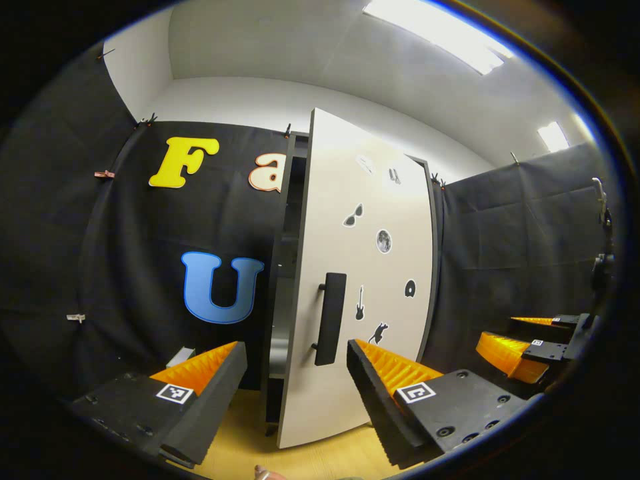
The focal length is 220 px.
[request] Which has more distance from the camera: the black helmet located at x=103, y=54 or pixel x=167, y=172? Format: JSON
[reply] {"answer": null}
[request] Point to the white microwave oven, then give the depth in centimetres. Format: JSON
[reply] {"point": null, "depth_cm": null}
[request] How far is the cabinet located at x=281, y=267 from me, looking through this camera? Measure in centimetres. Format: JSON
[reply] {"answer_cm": 40.6}
